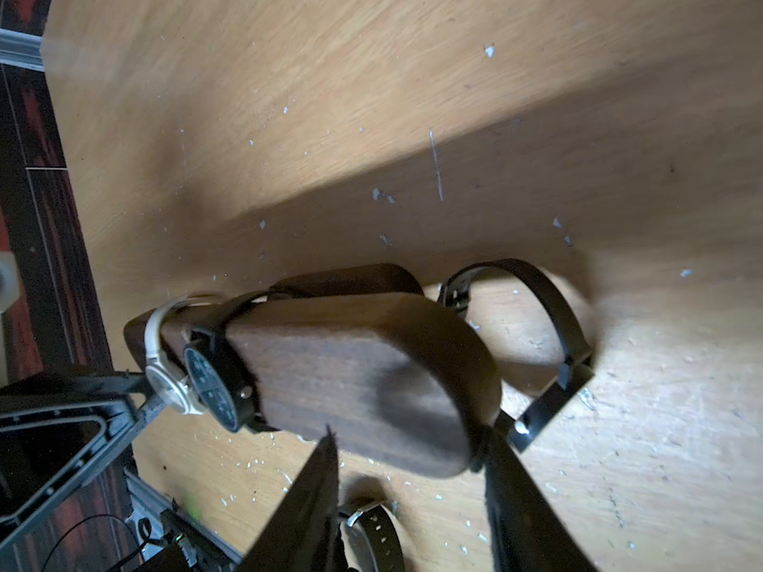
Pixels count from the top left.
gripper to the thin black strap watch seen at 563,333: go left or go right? Right.
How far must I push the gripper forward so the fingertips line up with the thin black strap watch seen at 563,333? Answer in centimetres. 3.6 centimetres.
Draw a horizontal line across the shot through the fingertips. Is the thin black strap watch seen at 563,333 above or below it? Above.
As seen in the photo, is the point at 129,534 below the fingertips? Yes.
